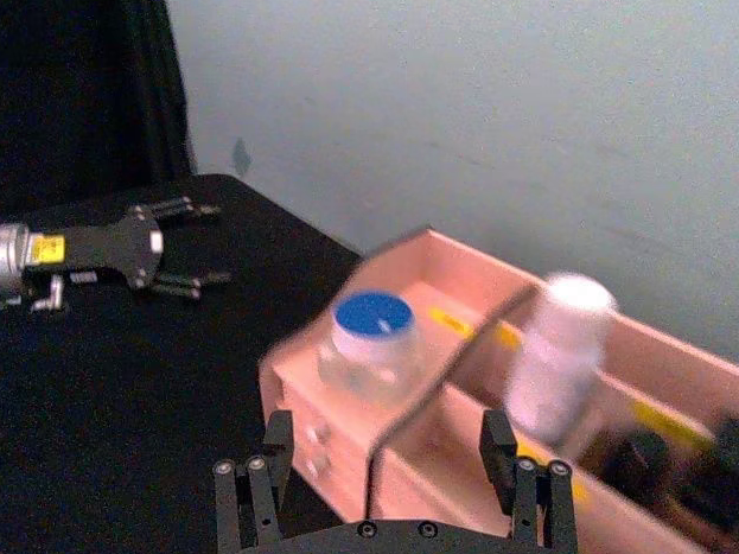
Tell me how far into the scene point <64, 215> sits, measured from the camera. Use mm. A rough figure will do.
733 mm

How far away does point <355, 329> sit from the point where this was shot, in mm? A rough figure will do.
287 mm

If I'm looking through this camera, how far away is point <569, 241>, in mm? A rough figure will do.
410 mm

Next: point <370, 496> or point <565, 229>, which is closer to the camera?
point <370, 496>

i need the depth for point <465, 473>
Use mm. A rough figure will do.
313 mm

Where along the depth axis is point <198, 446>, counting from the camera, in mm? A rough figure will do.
380 mm

